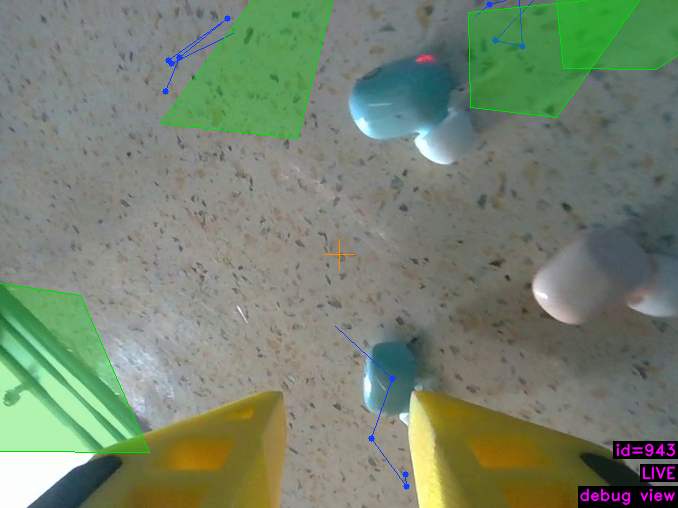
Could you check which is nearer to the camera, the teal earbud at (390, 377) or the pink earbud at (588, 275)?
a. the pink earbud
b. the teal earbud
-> a. the pink earbud
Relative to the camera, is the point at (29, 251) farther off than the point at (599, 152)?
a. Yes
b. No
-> a. Yes
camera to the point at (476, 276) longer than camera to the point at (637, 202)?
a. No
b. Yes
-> b. Yes
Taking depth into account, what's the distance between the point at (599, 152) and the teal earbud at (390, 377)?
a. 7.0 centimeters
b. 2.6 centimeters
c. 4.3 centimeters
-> a. 7.0 centimeters
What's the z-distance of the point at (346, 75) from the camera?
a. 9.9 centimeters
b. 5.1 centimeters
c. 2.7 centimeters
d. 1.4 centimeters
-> a. 9.9 centimeters
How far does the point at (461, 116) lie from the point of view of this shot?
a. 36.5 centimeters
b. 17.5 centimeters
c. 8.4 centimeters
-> c. 8.4 centimeters
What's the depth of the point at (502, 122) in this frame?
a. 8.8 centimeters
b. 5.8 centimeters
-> a. 8.8 centimeters
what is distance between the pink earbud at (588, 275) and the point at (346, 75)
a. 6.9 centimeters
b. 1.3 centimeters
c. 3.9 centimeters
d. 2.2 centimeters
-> a. 6.9 centimeters
